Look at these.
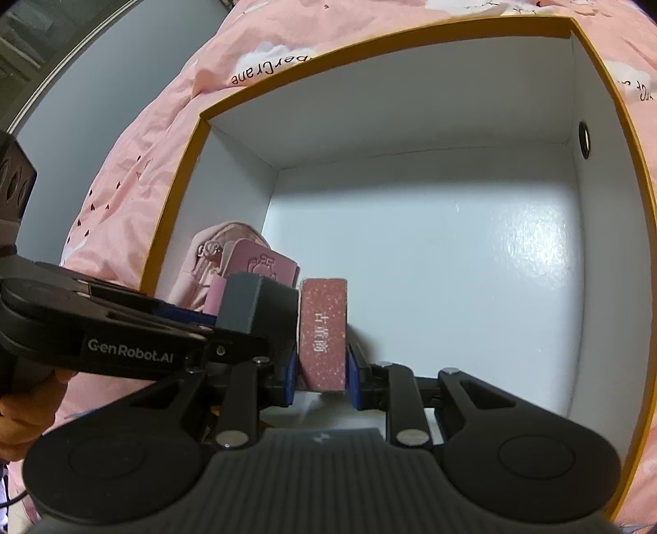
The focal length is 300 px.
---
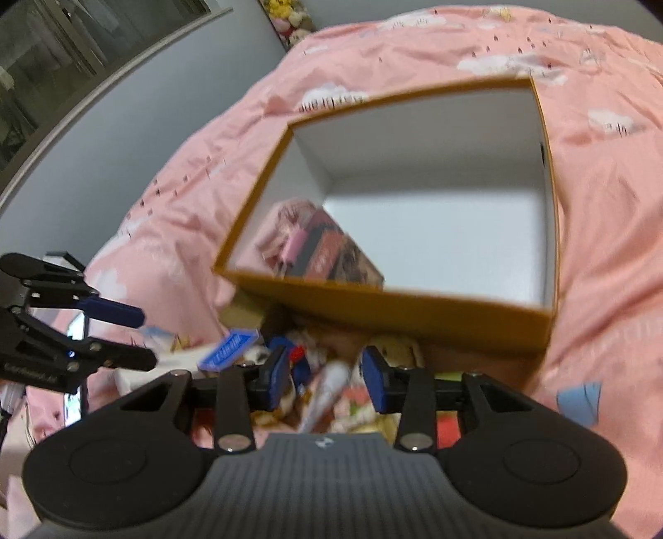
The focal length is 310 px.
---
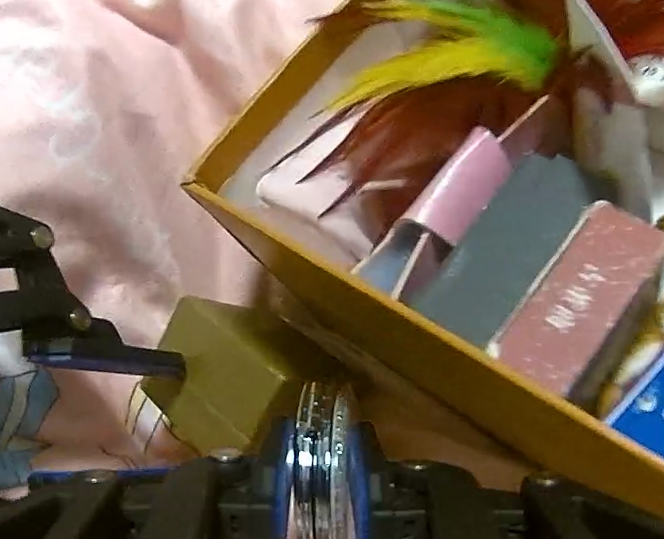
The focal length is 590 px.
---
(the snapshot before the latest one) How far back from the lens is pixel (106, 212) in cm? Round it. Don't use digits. one hundred seventeen centimetres
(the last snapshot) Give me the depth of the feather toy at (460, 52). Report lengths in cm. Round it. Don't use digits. nineteen centimetres
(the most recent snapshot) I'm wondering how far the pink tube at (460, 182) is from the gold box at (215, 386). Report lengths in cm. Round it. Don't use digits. eleven centimetres
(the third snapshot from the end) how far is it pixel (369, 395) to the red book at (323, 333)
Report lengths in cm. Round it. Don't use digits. four centimetres
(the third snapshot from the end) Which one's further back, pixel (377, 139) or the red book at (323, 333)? pixel (377, 139)
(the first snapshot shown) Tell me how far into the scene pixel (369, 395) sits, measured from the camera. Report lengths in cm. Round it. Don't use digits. nine centimetres
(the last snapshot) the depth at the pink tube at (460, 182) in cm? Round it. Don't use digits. nineteen centimetres
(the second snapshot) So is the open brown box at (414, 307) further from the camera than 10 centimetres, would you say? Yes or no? yes
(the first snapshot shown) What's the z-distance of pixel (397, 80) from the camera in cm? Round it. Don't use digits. sixteen centimetres
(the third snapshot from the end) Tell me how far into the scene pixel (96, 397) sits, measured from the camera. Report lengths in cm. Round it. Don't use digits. twenty-one centimetres
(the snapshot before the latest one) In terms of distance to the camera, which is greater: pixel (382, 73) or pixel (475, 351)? pixel (382, 73)
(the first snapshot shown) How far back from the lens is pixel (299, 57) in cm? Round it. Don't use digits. thirty-six centimetres
